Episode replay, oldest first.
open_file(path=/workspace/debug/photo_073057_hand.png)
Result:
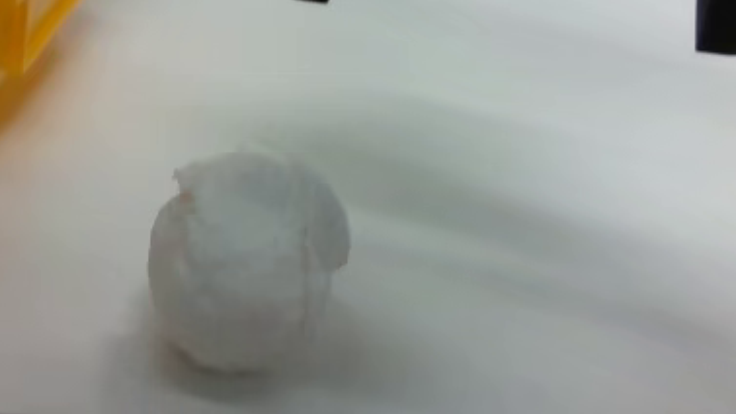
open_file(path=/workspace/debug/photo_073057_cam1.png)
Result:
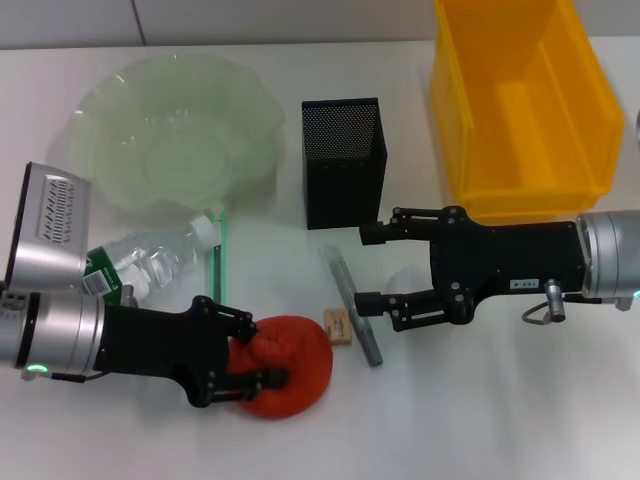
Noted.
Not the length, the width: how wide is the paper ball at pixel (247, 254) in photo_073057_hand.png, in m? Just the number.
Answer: 0.045
